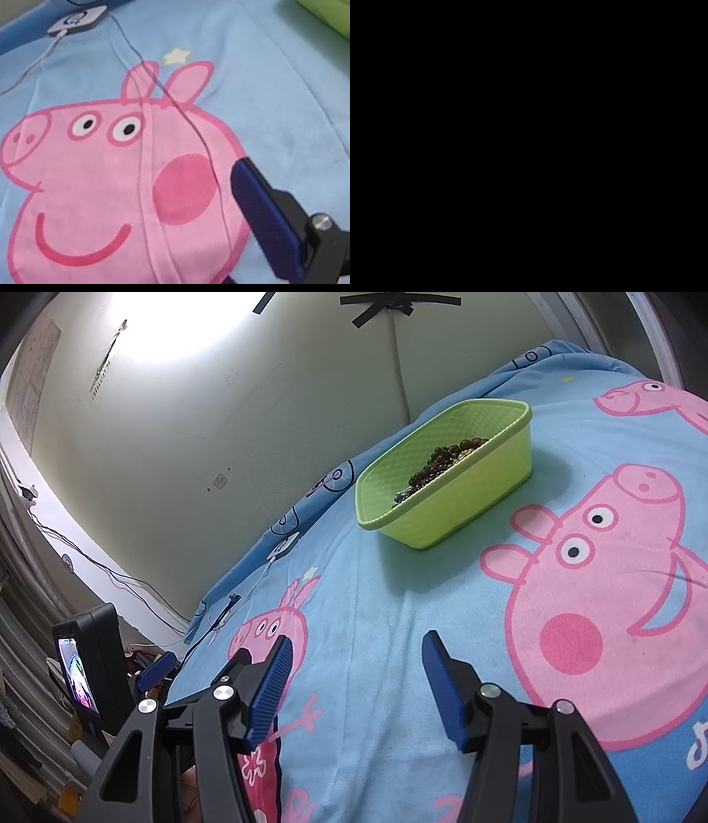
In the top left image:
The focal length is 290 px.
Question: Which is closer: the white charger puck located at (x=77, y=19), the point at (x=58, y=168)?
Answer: the point at (x=58, y=168)

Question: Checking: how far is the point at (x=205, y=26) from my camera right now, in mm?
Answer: approx. 287 millimetres

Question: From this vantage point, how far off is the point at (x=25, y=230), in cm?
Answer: approx. 19.2 centimetres

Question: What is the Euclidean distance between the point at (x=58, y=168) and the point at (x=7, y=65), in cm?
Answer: approx. 26.9 centimetres

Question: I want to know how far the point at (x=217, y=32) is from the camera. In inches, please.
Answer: approx. 10.8 inches

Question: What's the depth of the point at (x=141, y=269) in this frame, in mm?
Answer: approx. 157 millimetres

